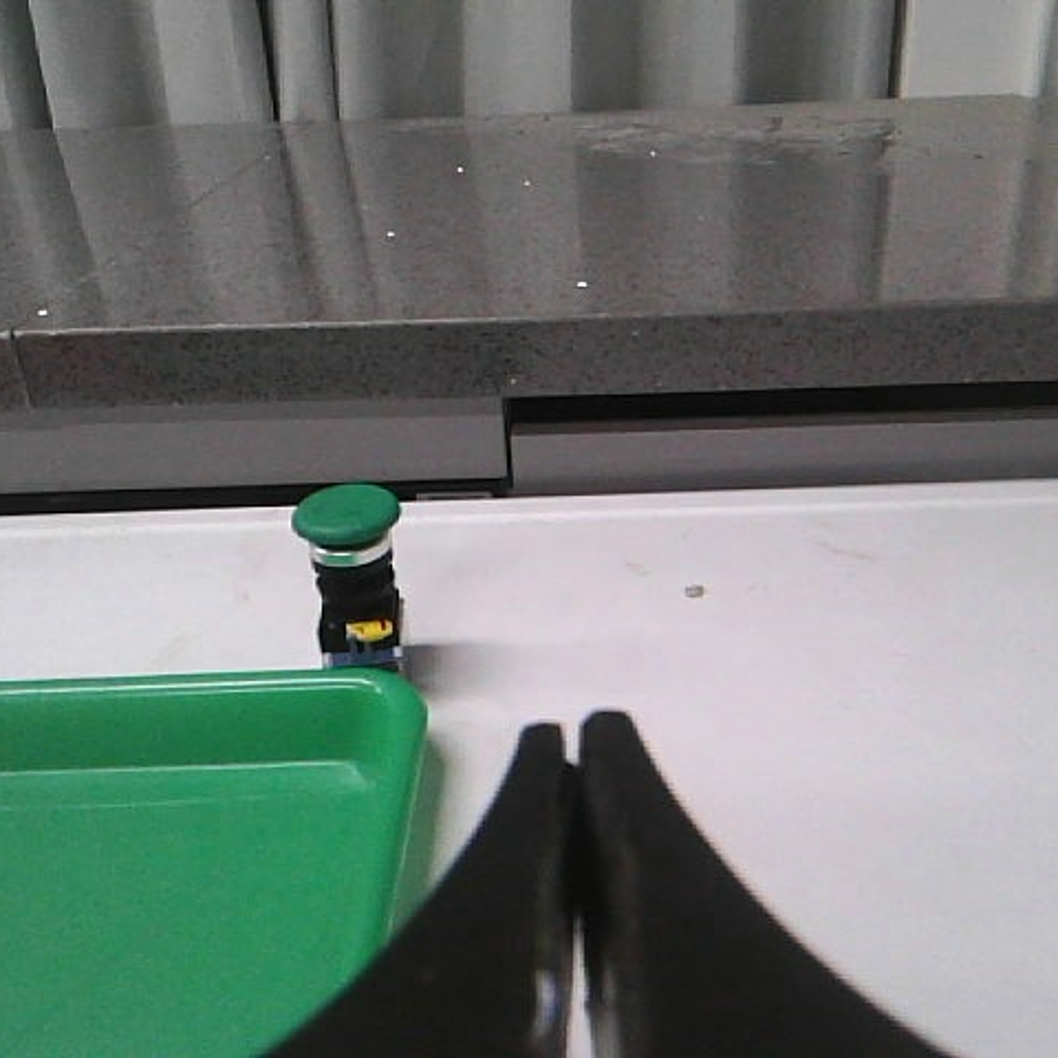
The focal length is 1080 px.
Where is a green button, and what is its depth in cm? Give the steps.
Pixel: (344, 516)
Edges: (294, 516), (397, 516)
Size in the image = 397 - 294 = 103 px
Physical size ≈ 3.7 cm
Distance = focal length · physical size / size in the image = 1080 · 3.7 / 103 = 38.8 cm
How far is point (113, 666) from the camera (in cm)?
44.6
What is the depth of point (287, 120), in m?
1.100
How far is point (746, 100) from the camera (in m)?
1.117
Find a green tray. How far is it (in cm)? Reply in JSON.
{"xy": [148, 865], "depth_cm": 34.8}
